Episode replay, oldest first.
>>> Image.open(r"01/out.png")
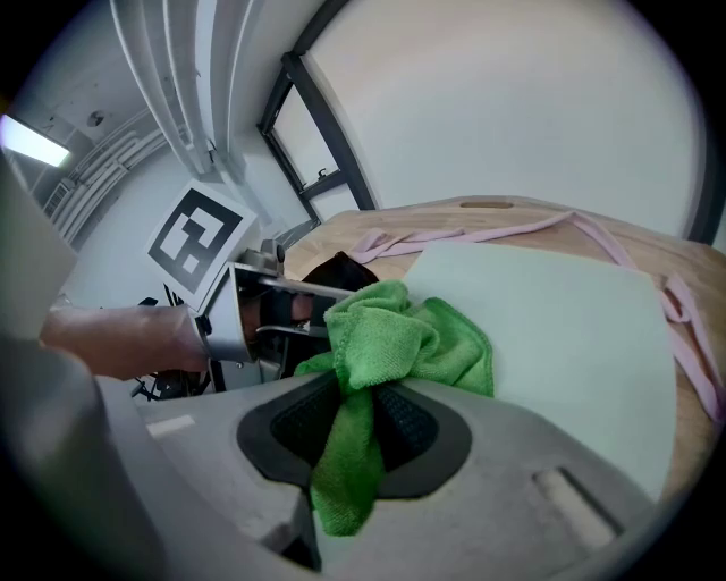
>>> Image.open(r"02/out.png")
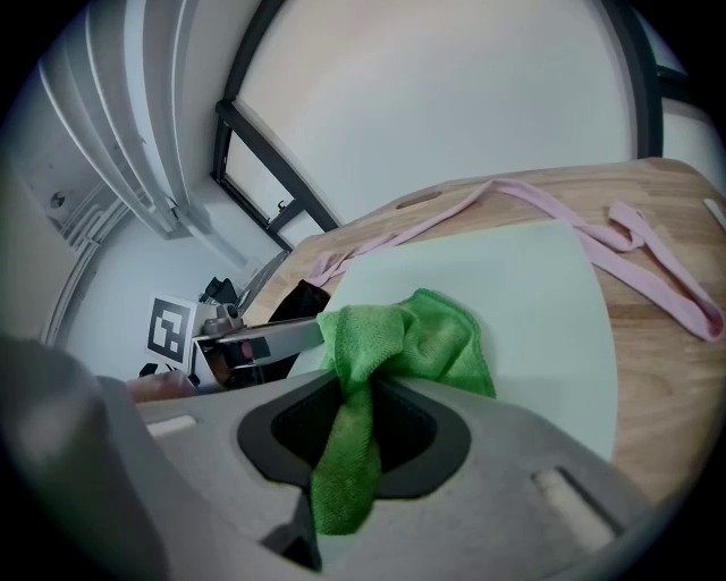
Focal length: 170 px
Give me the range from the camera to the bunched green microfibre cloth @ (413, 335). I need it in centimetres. 10.1
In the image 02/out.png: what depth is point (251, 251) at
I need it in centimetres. 165.4
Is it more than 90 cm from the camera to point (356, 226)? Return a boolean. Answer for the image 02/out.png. False
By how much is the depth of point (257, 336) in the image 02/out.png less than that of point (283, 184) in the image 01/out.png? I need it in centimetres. 138.8
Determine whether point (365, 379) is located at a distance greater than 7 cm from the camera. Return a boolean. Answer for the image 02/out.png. True
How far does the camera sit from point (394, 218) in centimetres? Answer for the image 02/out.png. 38.5
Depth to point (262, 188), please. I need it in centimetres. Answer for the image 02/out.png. 122.0
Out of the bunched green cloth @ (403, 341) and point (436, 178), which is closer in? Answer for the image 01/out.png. bunched green cloth @ (403, 341)
